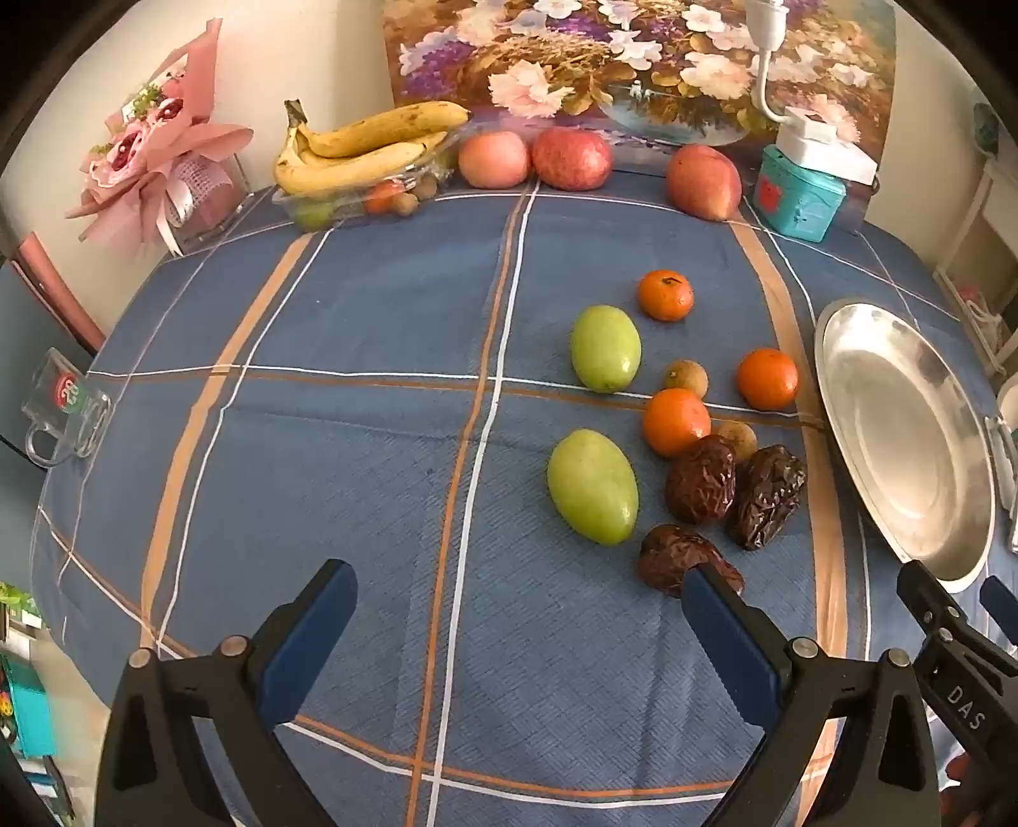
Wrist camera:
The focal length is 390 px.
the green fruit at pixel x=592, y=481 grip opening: 1.5 inches
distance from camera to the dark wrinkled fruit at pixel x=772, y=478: 6.3 inches
